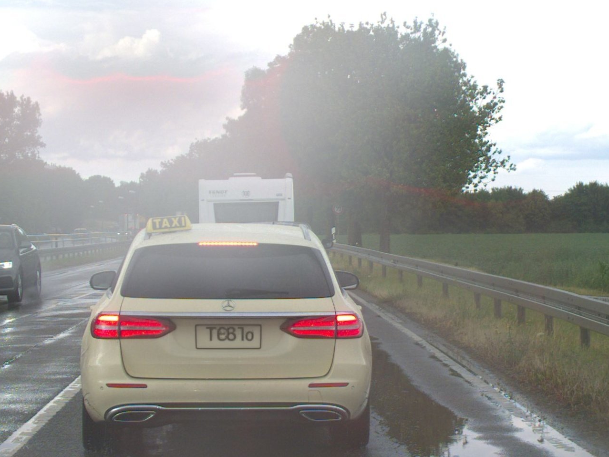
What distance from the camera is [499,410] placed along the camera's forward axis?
42.9 ft

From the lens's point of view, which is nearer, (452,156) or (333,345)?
(333,345)

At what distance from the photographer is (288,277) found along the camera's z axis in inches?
376

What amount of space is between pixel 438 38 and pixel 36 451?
2581 inches

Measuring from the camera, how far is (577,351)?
16.3 m

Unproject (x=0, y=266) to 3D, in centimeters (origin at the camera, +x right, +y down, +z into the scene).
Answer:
(-606, 77, 3265)

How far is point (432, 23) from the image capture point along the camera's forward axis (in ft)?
244

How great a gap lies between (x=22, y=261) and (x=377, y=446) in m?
23.7

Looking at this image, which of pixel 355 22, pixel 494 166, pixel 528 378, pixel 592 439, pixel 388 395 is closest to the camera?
pixel 388 395

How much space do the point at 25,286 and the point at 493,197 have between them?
41170mm

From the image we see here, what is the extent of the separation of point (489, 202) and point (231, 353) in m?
62.5

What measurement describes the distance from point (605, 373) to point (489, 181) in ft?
191

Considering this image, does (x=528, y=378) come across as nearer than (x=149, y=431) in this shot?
No

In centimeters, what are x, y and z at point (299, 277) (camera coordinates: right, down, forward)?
(-3, 29, 965)

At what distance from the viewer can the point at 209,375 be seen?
31.1 ft

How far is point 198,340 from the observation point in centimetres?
952

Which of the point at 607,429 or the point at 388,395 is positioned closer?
the point at 388,395

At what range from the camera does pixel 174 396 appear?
9.42 meters

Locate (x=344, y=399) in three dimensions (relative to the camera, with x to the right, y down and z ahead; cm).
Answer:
(23, 99, 948)

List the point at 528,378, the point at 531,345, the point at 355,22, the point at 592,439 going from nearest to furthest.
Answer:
the point at 592,439
the point at 528,378
the point at 531,345
the point at 355,22

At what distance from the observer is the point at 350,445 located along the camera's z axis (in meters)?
10.2

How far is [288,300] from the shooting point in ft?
31.3

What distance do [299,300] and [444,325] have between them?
1361 centimetres
